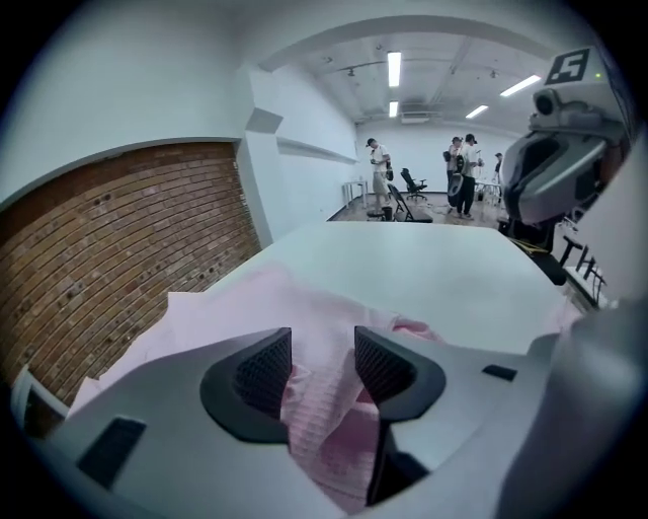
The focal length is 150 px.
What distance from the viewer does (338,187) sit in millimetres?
3695

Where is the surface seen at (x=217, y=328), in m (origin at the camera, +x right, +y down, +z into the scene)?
(-0.120, 0.083, 0.142)

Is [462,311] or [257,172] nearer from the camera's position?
[462,311]

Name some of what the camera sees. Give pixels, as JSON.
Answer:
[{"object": "cloth", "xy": [322, 405]}]

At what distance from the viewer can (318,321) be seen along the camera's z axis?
14.2 cm

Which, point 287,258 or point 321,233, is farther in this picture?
point 321,233

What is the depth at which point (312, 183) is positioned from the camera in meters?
2.504

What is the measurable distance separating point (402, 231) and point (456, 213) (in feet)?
12.916

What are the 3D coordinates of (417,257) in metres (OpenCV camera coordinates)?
(0.154, 0.005, 0.229)

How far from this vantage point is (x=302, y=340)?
126 mm

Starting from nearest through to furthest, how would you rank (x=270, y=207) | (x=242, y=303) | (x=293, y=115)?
1. (x=242, y=303)
2. (x=270, y=207)
3. (x=293, y=115)

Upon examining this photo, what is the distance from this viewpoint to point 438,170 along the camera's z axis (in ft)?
13.350

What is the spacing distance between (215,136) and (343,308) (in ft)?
4.750

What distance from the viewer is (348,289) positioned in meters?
0.184

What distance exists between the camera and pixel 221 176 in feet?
3.509

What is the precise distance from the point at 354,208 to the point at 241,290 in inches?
168.76

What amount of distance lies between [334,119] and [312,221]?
9.026ft

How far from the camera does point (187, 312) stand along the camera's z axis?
0.164 meters
